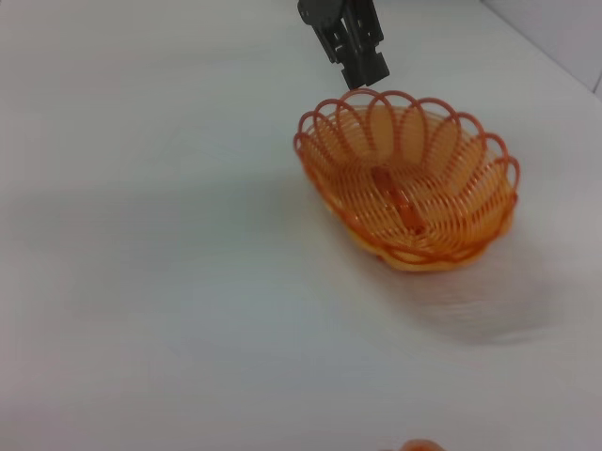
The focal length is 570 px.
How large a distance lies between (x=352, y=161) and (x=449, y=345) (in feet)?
0.560

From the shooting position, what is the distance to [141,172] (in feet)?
1.426

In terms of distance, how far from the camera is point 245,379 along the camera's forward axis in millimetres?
301

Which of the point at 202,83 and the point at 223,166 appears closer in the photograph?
the point at 223,166

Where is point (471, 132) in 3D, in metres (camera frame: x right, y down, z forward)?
(0.147, -0.084, 0.510)

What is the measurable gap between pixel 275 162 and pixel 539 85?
31.0cm

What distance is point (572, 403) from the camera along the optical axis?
302 mm

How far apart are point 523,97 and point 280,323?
37.9 cm

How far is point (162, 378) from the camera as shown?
0.299 metres

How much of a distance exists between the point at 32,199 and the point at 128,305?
0.129 metres

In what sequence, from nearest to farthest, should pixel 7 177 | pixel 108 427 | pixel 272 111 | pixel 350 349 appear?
pixel 108 427 < pixel 350 349 < pixel 7 177 < pixel 272 111

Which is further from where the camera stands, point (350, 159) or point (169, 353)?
point (350, 159)

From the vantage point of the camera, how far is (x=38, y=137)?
1.516ft

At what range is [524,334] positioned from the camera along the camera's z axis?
13.26 inches

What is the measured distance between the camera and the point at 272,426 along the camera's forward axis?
0.924 ft

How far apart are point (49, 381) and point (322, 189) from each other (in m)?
0.201

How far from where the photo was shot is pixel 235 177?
437 millimetres

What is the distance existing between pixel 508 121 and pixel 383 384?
0.325 m

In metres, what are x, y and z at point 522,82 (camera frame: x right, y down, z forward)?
(0.223, -0.150, 0.595)

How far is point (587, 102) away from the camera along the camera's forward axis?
56.8cm

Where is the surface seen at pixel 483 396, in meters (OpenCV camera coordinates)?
(0.093, 0.090, 0.302)

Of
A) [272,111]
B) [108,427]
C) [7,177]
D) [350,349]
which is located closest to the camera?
[108,427]

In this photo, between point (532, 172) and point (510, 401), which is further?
point (532, 172)
